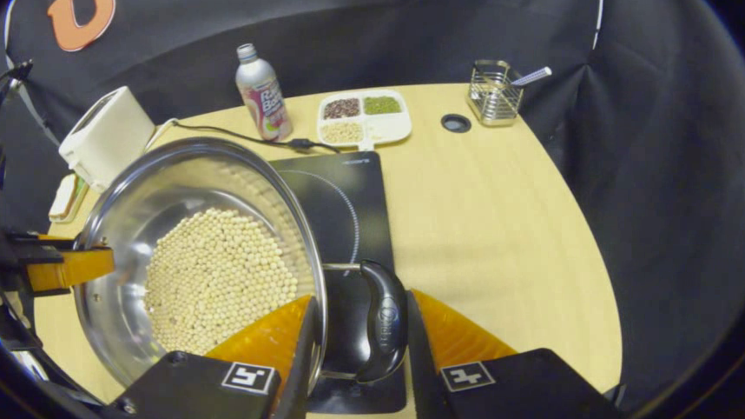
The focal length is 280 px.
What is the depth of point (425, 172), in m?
0.387
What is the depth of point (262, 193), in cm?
19.8
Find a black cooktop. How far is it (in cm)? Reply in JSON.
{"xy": [340, 203], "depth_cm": 31.2}
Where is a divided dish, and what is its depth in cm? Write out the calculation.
Location: (362, 116)
Edges: (317, 126), (410, 115)
Size in the image = sqrt((410 - 317)^2 + (126 - 115)^2) = 94 px
Actual size: about 16.1 cm
Depth = focal length * actual size / size in the image = 280 * 16.1 / 94 = 48.0 cm
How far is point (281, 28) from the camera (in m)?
0.505
